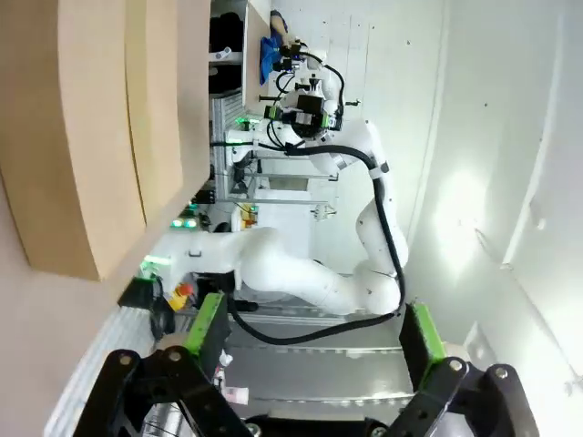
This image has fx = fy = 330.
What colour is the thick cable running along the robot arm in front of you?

Black

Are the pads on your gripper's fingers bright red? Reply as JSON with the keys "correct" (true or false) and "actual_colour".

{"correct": false, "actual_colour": "green"}

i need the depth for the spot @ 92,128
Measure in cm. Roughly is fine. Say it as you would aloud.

Twenty-four centimetres

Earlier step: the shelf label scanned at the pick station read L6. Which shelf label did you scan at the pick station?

L6

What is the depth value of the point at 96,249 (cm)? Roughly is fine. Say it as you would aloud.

Twenty-six centimetres

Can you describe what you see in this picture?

A sideways view over your gripper shows a white robot arm with a cable along it, brown cardboard at one side, and a pale wall behind.

